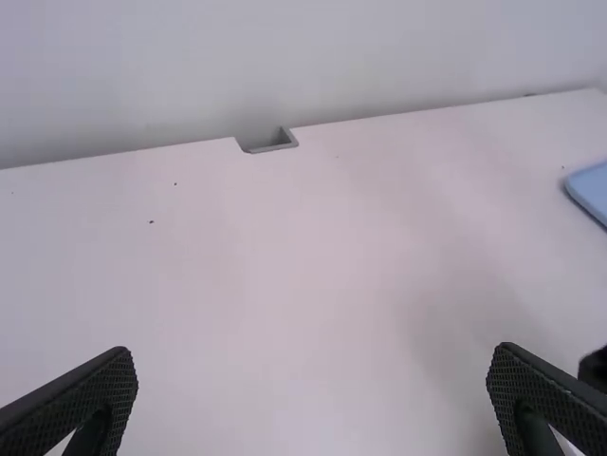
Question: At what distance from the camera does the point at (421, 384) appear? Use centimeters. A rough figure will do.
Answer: Estimated at 27 centimeters.

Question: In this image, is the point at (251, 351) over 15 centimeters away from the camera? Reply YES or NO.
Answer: YES

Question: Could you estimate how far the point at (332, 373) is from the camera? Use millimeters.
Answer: About 262 millimeters.

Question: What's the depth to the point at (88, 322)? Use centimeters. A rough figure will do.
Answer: The camera is 24 centimeters from the point at (88, 322).

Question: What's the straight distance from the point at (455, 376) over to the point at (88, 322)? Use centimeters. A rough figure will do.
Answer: Looks like 27 centimeters.

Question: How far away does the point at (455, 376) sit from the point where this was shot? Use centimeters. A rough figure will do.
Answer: 28 centimeters from the camera.

